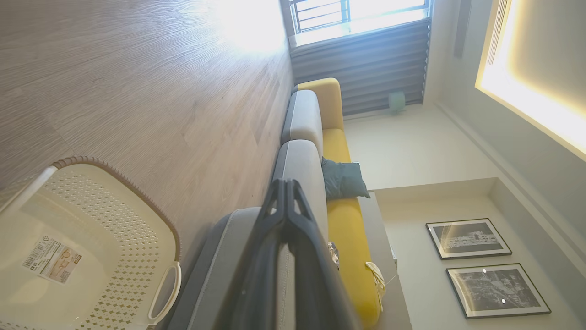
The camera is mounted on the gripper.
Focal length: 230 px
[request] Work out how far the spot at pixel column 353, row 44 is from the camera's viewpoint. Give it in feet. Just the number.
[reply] 11.0
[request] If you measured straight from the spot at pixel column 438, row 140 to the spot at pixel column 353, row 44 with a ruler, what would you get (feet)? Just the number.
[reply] 6.0
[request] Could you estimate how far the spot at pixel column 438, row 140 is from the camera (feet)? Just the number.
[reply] 9.6
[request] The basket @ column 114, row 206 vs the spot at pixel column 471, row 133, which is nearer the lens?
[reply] basket @ column 114, row 206
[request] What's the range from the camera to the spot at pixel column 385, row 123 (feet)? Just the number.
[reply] 11.7
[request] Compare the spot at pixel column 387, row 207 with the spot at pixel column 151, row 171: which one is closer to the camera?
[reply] spot at pixel column 151, row 171
